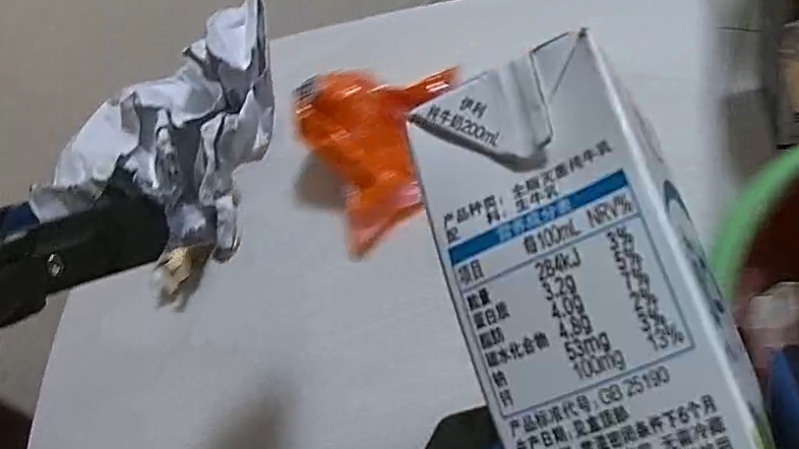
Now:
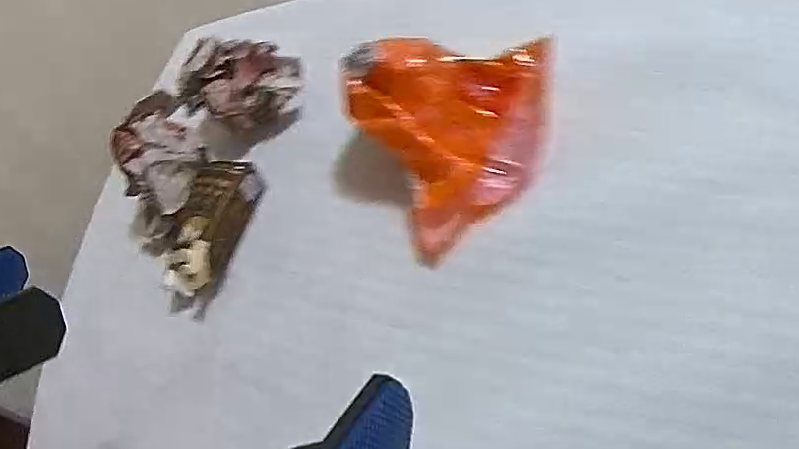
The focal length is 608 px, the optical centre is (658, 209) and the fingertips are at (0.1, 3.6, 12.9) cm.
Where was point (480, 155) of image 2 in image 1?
[401, 166]
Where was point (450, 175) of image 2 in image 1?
[377, 183]
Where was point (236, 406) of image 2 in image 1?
[207, 381]
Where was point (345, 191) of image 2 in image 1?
[300, 200]
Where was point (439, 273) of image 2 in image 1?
[367, 264]
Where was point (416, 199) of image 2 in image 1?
[351, 203]
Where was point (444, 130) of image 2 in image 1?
[373, 147]
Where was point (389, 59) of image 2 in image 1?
[331, 89]
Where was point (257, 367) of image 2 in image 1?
[224, 347]
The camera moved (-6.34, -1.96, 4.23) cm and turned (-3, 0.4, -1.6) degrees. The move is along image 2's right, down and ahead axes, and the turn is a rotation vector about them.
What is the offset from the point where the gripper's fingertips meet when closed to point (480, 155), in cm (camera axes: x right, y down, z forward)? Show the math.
Match in image 1: (401, 166)
Lens distortion: too large to triangulate
Depth ≈ 28.2 cm
Right of the camera ≈ -8.5 cm
Down from the camera ≈ -2.6 cm
From the fingertips = (right, down, depth) − fingertips = (-8.5, -2.6, 28.2) − (0.1, 3.6, 12.9) = (-8.6, -6.2, 15.3) cm
Between the fingers? no
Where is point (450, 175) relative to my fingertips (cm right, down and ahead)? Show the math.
Match in image 1: (377, 183)
Lens distortion: too large to triangulate
Depth ≈ 27.2 cm
Right of the camera ≈ -9.7 cm
Down from the camera ≈ -1.6 cm
From the fingertips = (right, down, depth) − fingertips = (-9.7, -1.6, 27.2) − (0.1, 3.6, 12.9) = (-9.8, -5.2, 14.3) cm
Between the fingers? no
